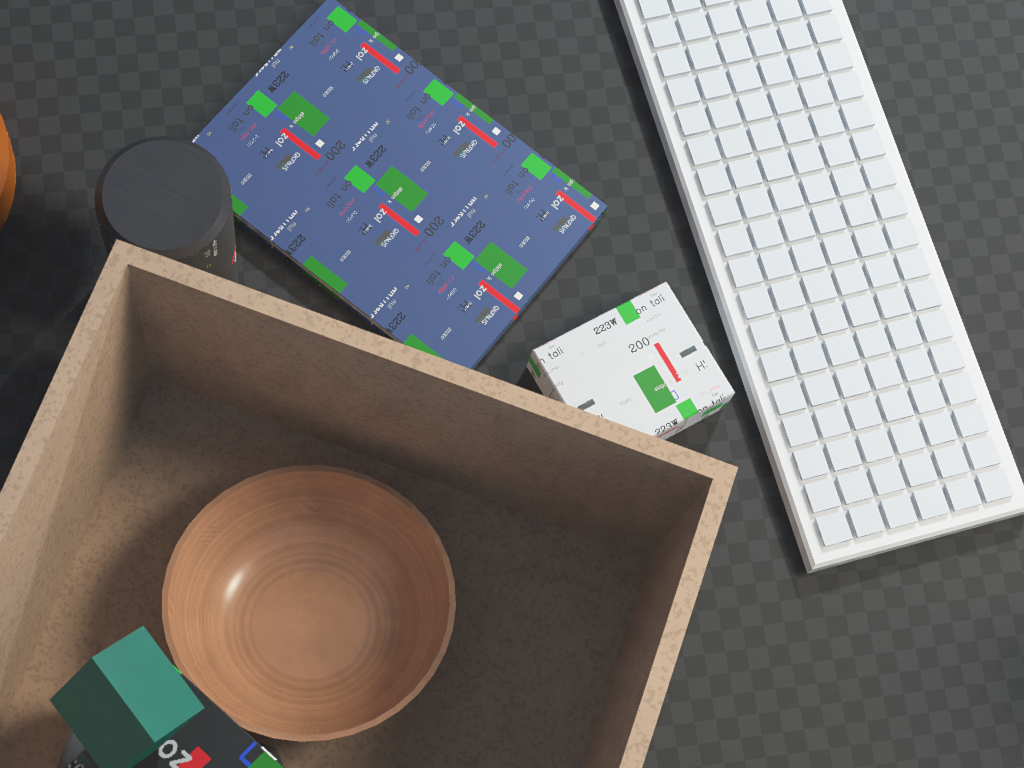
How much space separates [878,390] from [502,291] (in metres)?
0.214

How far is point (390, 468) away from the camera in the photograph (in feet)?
3.331

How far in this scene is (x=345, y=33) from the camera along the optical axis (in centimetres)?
108.2

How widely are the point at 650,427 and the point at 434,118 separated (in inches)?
8.56

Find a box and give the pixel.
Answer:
[635,367]

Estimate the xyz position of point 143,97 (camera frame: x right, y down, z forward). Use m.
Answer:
(-0.207, -0.161, 1.069)

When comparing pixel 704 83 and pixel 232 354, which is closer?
pixel 232 354

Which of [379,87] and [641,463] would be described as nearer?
[641,463]

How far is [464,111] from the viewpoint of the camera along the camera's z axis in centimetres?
107.5

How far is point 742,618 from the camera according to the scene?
101.4 centimetres

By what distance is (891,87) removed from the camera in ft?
3.683

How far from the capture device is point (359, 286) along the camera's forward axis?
103.6cm

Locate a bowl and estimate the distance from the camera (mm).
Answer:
(309, 602), 981 mm

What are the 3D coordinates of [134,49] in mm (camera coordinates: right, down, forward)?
(-214, -190, 1078)

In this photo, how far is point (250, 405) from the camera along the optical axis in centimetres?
100.2

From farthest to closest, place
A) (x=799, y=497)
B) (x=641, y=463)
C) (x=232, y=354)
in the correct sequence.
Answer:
(x=799, y=497) → (x=232, y=354) → (x=641, y=463)

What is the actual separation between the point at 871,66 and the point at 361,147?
309 mm

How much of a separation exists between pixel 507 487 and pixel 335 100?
0.250 m

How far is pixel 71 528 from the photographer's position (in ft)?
3.106
